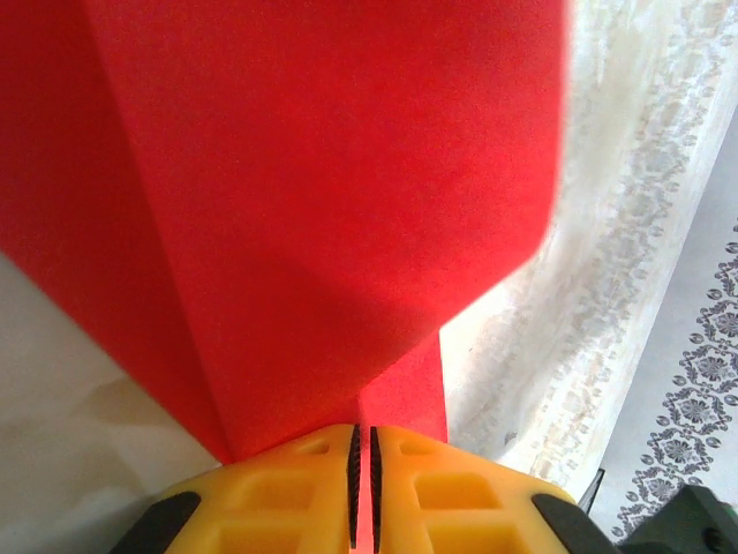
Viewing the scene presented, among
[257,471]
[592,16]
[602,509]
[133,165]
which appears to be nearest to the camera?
[133,165]

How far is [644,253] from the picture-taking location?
0.31m

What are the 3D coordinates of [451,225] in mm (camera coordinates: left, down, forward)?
(-20, -12, 99)

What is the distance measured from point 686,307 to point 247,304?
2.180 ft

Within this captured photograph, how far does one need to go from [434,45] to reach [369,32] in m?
0.02

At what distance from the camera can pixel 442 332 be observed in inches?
4.55

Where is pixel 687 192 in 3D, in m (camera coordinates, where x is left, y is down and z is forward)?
(-0.286, -0.078, 0.393)

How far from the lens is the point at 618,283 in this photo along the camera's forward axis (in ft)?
0.91

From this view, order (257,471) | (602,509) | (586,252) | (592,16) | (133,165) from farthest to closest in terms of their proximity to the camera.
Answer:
(602,509)
(586,252)
(592,16)
(257,471)
(133,165)

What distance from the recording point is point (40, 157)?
1.62 inches

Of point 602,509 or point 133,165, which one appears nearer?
point 133,165

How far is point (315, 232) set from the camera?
69mm

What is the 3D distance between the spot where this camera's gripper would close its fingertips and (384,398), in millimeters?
11

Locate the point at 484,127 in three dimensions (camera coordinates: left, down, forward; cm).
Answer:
(-2.6, -3.3, 9.7)

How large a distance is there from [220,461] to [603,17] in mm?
153

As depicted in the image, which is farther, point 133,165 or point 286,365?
point 286,365

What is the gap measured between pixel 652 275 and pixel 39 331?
43.3 cm

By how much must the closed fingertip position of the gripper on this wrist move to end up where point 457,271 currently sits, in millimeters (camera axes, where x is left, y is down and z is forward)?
(-22, -36, 14)

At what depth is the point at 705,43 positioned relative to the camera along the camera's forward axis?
25.0cm

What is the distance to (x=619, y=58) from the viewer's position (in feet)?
0.50

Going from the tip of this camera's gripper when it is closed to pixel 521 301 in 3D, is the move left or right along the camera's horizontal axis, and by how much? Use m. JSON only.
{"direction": "right", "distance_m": 0.054}

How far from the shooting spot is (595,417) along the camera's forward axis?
15.39 inches

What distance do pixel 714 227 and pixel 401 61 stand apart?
64.3 cm

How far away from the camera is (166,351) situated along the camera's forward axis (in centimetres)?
5.7

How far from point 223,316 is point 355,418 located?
0.143 ft

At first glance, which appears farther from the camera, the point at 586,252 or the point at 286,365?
the point at 586,252

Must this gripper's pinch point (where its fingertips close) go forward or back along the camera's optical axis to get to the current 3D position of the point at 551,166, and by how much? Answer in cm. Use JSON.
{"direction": "forward", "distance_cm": 4.2}
